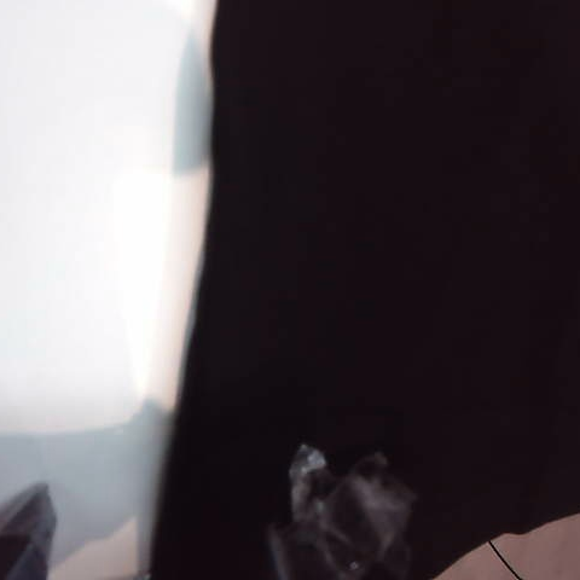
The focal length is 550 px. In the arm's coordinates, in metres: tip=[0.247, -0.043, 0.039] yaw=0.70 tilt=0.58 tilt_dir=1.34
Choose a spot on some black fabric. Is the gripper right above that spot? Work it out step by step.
Black fabric: pixel (392, 296)
Spot straight below the gripper: (120, 461)
Error right in the picture ≈ 0.070 m
Error up in the picture ≈ 0.030 m
Picture right, in the arm's axes = (cos(yaw), sin(yaw)) = (cos(0.70), sin(0.70)) = (0.765, 0.644)
Picture up, in the arm's axes = (-sin(yaw), cos(yaw)) = (-0.644, 0.765)
Move = error right · picture right + error up · picture up = 0.070 · (0.765, 0.644) + 0.030 · (-0.644, 0.765) = (0.034, 0.068) m
New position = tip + move = (0.247, -0.043) + (0.034, 0.068) = (0.281, 0.025) m
Length of the move = √(0.034² + 0.068²) = 0.076 m
Lined up (within 0.02 m)? 0.076 ≥ 0.02, so no
